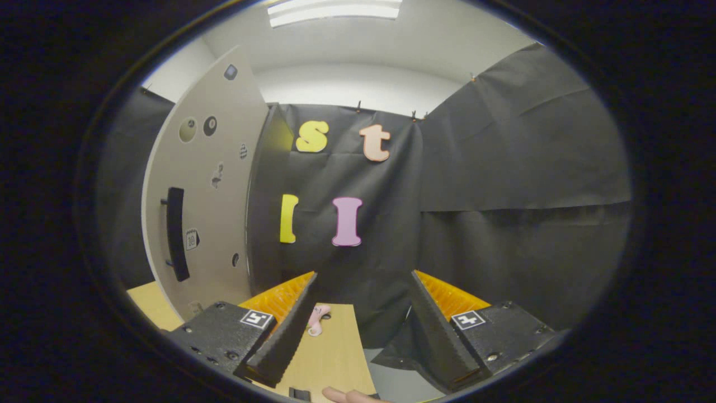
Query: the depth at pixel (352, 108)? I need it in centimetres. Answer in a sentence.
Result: The camera sees pixel (352, 108) at a depth of 101.6 centimetres.
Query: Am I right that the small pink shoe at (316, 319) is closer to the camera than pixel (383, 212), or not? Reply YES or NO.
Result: YES.
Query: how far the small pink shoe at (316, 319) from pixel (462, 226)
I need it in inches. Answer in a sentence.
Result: As the crow flies, the small pink shoe at (316, 319) to pixel (462, 226) is 29.5 inches.
